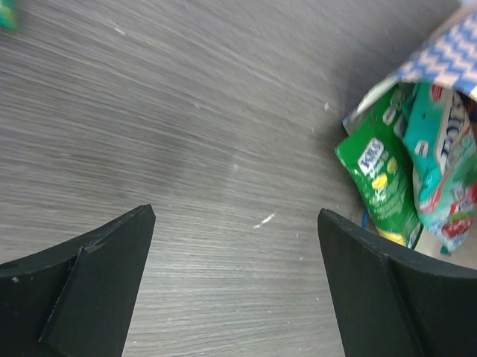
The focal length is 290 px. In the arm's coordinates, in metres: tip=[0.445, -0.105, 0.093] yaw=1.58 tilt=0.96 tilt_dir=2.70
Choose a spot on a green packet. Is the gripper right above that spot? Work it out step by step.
Green packet: pixel (373, 154)
Going straight down, the gripper lands at: (181, 197)
Error right in the picture ≈ 0.174 m
Error up in the picture ≈ 0.035 m
Picture right, in the arm's axes = (cos(yaw), sin(yaw)) = (cos(1.58), sin(1.58)) = (-0.009, 1.000)
Picture up, in the arm's axes = (-sin(yaw), cos(yaw)) = (-1.000, -0.009)
Move = error right × picture right + error up × picture up = 0.174 × (-0.009, 1.000) + 0.035 × (-1.000, -0.009) = (-0.037, 0.174) m
Target = tip + move = (0.445, -0.105) + (-0.037, 0.174) = (0.408, 0.069) m
Length of the move = √((-0.037)² + 0.174²) = 0.178 m
Lined up (within 0.02 m)? 0.178 ≥ 0.02, so no
